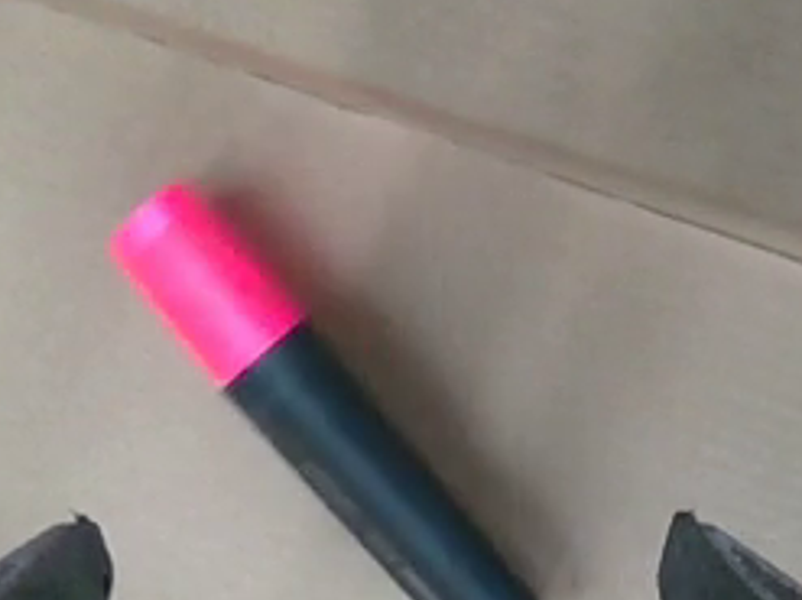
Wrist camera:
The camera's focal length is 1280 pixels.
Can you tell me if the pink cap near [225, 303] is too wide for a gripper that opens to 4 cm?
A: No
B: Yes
A: No
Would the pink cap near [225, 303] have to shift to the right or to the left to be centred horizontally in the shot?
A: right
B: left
A: right
